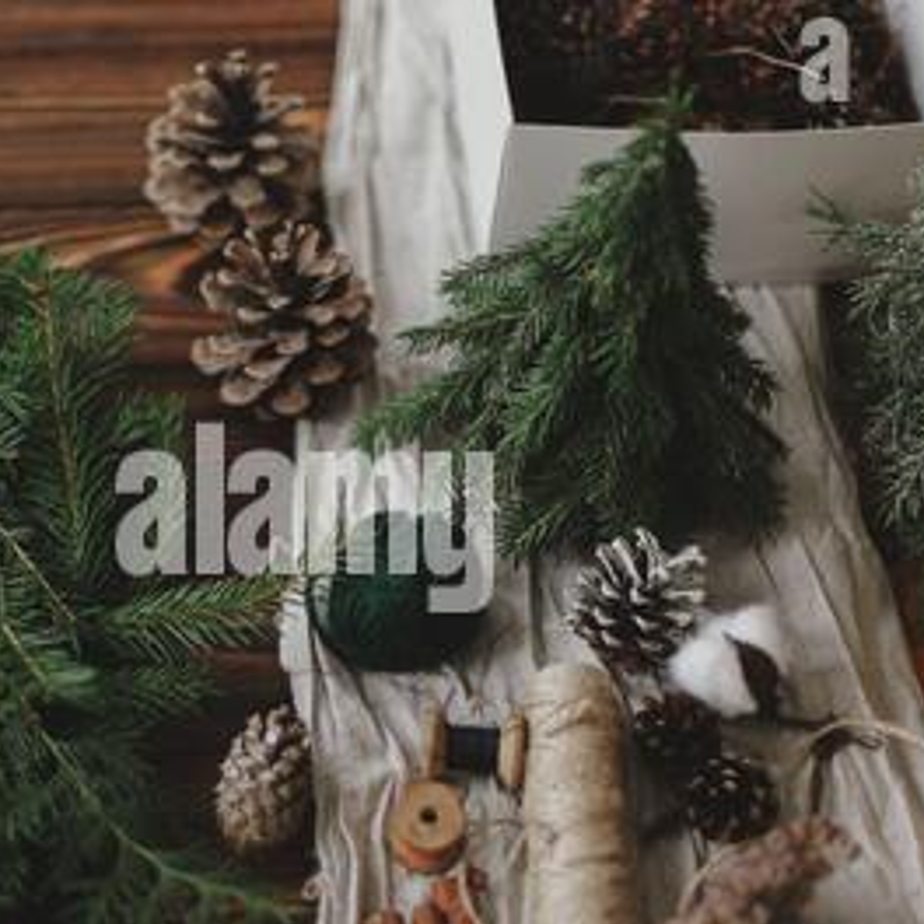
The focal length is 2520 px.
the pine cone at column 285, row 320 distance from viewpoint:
42.6 inches
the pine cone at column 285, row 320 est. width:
2.8 inches
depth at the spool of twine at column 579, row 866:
37.1 inches
